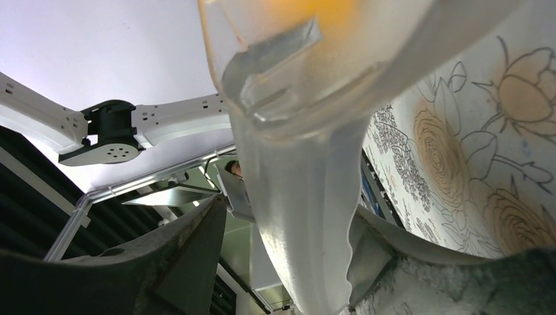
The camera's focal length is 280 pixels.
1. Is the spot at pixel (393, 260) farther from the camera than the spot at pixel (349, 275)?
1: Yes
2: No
2
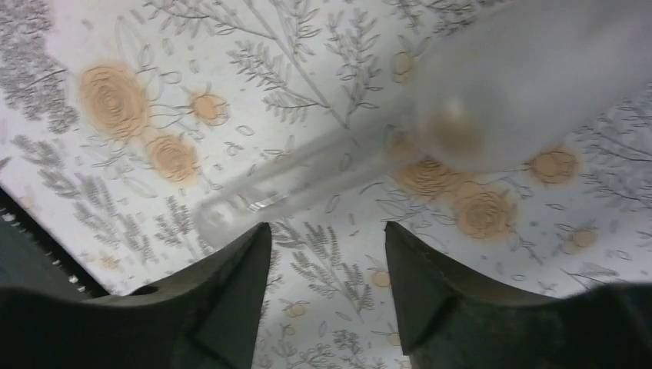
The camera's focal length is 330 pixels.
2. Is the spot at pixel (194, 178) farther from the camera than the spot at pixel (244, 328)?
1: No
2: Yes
2
